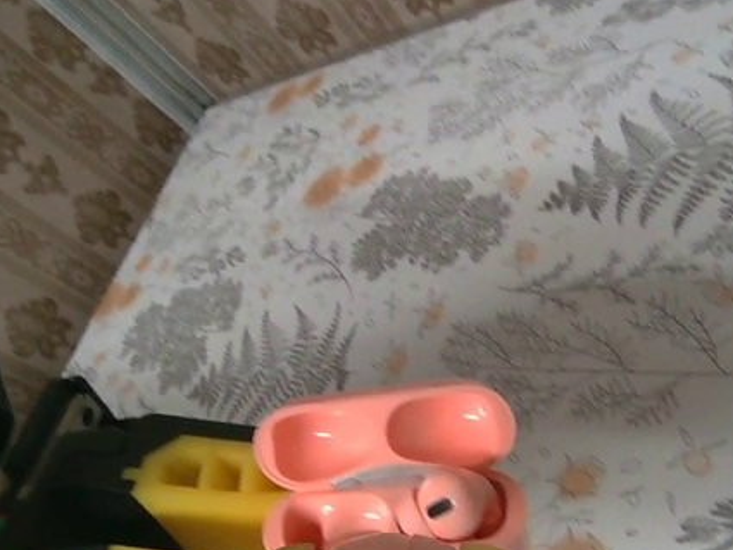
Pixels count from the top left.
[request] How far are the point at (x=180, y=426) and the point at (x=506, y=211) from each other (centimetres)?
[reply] ~26.8 centimetres
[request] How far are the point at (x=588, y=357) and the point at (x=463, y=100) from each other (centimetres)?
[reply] ~24.2 centimetres
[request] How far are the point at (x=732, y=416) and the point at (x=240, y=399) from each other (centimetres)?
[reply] ~30.7 centimetres
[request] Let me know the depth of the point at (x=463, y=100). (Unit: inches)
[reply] Close to 19.2 inches.
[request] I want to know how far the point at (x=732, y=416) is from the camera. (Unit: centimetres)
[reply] Its depth is about 25.8 centimetres.
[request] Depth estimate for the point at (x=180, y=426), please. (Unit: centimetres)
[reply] 18.0 centimetres from the camera.
